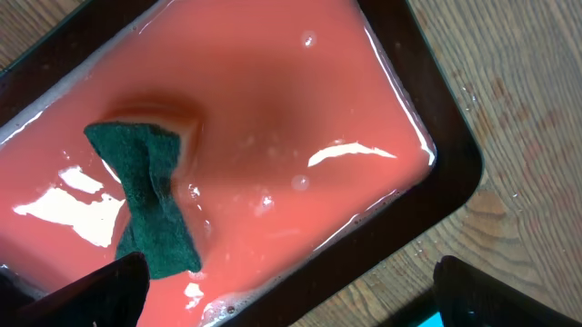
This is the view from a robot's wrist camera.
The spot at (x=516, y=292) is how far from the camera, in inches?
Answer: Around 2.7 in
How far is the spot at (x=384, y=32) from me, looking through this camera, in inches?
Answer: Around 6.2 in
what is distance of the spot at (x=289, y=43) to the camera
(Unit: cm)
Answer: Around 16.0 cm
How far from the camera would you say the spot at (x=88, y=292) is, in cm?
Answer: Around 6.8 cm
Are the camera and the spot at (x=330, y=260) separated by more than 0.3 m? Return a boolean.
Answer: False
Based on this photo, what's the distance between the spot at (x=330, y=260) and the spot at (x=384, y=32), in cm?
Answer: Around 14.1 cm
